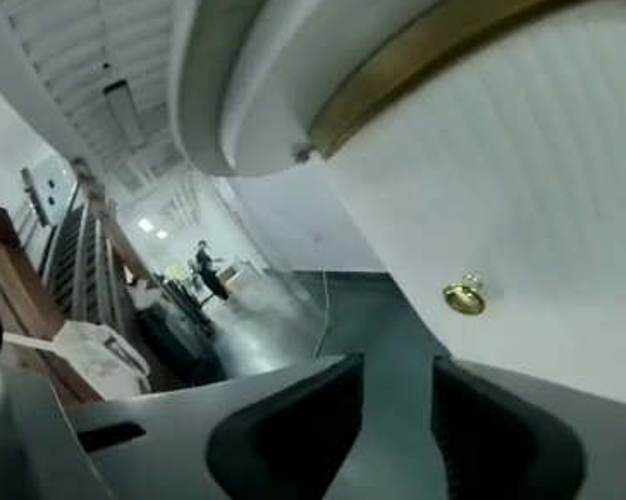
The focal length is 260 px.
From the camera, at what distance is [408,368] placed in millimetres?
891

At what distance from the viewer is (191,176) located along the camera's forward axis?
14.518 feet

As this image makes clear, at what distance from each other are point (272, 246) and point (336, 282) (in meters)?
1.284

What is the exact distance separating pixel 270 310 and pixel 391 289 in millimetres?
1462

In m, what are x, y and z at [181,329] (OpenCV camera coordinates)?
(-1.096, 0.643, 2.112)

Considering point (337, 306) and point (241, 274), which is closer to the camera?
point (337, 306)

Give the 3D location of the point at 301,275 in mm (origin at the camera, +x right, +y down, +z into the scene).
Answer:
(-124, 278, 2853)

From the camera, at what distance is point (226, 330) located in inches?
116.13

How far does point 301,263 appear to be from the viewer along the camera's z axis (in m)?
2.683

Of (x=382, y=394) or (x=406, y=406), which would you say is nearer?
(x=406, y=406)

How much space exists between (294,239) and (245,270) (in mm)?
2692

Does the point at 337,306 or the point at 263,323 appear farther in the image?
the point at 263,323

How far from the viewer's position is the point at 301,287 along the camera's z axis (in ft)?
8.324

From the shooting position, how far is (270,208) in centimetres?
228.3

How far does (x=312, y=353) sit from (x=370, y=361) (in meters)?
0.459

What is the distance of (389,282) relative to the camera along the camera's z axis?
4.876 ft

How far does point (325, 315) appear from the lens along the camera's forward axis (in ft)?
5.669
